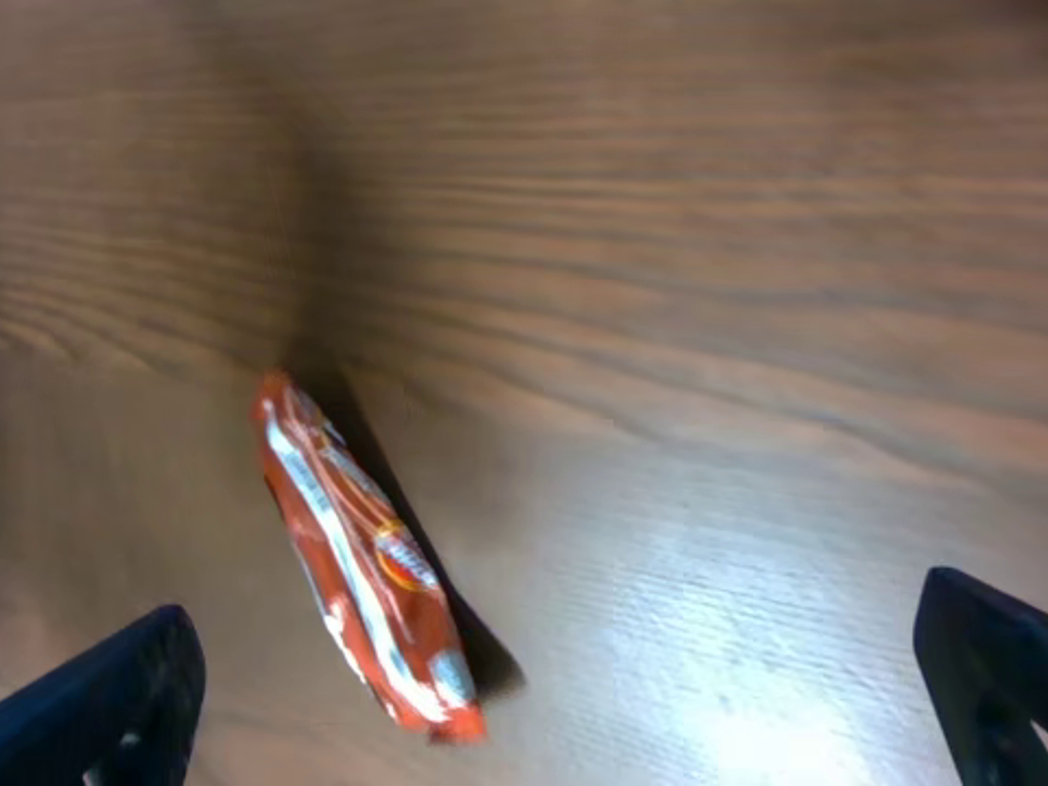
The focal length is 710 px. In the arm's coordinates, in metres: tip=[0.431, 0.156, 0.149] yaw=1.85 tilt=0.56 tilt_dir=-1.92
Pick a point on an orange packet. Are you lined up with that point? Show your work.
Orange packet: at (376, 586)
Where the gripper would land: (755, 450)
Gap right in the image ~ -0.143 m
Gap up in the image ~ -0.065 m
Image right, in the arm's axes = (cos(yaw), sin(yaw)) = (cos(1.85), sin(1.85)) = (-0.276, 0.961)
Image up, in the arm's axes = (-sin(yaw), cos(yaw)) = (-0.961, -0.276)
Move = gap right * image right + gap up * image up = -0.143 * (-0.276, 0.961) + (-0.065) * (-0.961, -0.276) = (0.102, -0.119) m
Goal = tip + move = (0.431, 0.156) + (0.102, -0.119) = (0.533, 0.037) m
Length of the move = sqrt(0.102**2 + (-0.119)**2) = 0.157 m
Lined up (within 0.02 m)? 0.157 >= 0.02, so no
